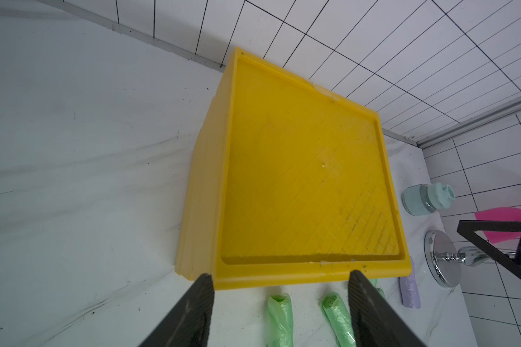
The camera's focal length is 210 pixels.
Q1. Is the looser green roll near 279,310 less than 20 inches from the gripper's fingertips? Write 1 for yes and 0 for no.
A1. 1

